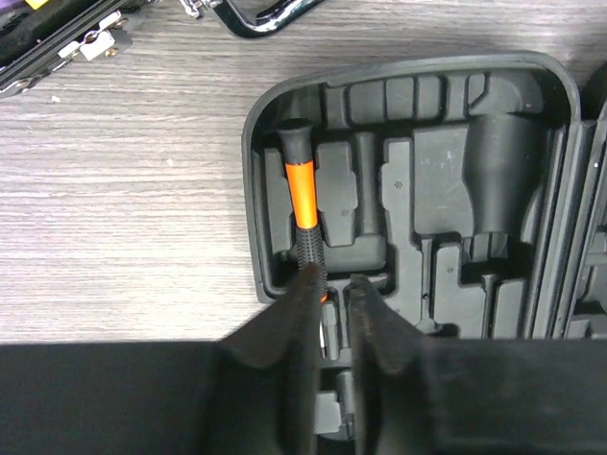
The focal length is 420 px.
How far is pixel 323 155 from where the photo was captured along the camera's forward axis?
18.0cm

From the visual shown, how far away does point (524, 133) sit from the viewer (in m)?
0.18

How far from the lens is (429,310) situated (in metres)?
0.22

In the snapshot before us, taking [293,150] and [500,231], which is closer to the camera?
[293,150]

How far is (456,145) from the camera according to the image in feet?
0.61

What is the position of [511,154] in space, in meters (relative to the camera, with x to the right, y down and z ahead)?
(0.099, -0.035, 0.189)

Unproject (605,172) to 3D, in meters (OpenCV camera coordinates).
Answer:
(0.135, -0.025, 0.172)

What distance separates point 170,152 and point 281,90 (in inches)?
2.99

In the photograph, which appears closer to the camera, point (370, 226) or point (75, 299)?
point (370, 226)

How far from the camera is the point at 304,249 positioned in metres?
0.20

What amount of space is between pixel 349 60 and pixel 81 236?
16.7 centimetres

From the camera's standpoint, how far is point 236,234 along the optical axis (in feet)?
0.75

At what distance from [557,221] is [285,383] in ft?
0.58

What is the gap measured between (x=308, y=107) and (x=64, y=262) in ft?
0.53

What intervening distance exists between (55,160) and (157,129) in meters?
0.06

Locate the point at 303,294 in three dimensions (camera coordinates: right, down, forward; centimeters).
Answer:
(0.0, 1.8, 11.3)

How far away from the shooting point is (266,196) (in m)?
0.19

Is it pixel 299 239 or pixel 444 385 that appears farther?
pixel 299 239

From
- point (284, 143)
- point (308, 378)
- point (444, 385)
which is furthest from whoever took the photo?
point (284, 143)

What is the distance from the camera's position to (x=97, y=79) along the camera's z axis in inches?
7.65

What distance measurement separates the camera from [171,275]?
24.3 centimetres

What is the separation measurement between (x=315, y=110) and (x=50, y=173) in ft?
0.45

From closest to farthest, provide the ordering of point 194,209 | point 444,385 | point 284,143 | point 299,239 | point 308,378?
point 444,385
point 308,378
point 284,143
point 299,239
point 194,209
